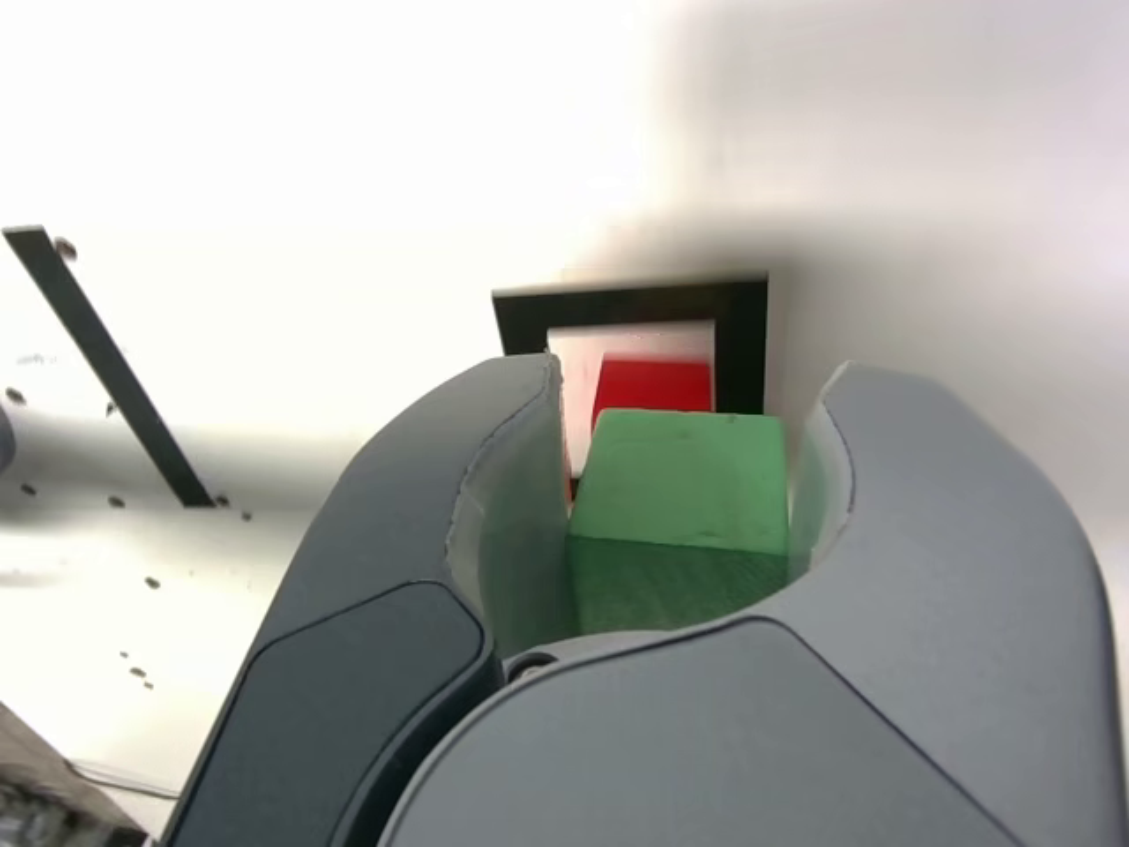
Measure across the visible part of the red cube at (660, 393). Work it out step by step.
Real size: about 4.0 cm
Edge pixels: (597, 393), (711, 393)
Apparent size = 711 - 597 = 114 px
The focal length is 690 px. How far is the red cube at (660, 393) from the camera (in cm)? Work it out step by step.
Depth = focal length * real size / apparent size = 690 * 4.0 / 114 = 24.2 cm
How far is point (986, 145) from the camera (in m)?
0.20
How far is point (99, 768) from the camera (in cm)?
59.9
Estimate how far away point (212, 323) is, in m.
0.28
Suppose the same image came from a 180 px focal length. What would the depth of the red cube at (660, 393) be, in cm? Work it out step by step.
Depth = focal length * real size / apparent size = 180 * 4.0 / 114 = 6.3 cm
